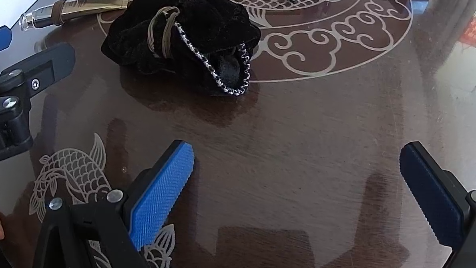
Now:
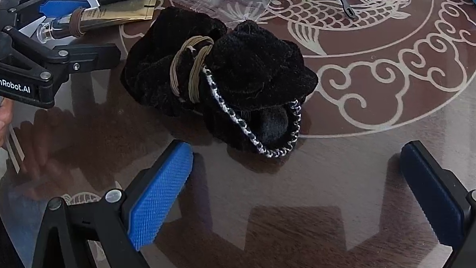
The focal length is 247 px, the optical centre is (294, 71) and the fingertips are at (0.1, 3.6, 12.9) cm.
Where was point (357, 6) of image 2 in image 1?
out of view
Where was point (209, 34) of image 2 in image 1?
[177, 5]
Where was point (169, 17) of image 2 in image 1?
out of view
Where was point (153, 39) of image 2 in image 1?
[132, 12]
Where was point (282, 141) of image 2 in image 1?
[236, 85]
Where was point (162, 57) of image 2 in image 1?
[140, 22]
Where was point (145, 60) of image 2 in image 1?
[125, 28]
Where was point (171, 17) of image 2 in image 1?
out of view
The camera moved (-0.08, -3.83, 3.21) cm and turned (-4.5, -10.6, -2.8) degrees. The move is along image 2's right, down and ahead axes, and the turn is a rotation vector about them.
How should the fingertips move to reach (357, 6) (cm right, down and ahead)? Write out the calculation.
Same point in image 1: out of view, so can't triangulate
Estimated depth ≈ 17.7 cm
Right of the camera ≈ 4.7 cm
Down from the camera ≈ -4.9 cm
From the fingertips = (right, down, depth) - fingertips = (4.7, -4.9, 17.7) - (0.1, 3.6, 12.9) = (4.6, -8.5, 4.8) cm
If I closed now, would that point be between the fingertips? no
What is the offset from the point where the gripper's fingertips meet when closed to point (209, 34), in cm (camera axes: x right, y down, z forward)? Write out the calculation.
Same point in image 1: (177, 5)
Lens distortion: too large to triangulate
Estimated depth ≈ 11.1 cm
Right of the camera ≈ -4.1 cm
Down from the camera ≈ -1.8 cm
From the fingertips = (right, down, depth) - fingertips = (-4.1, -1.8, 11.1) - (0.1, 3.6, 12.9) = (-4.2, -5.4, -1.8) cm
If I closed now, would that point be between the fingertips? no
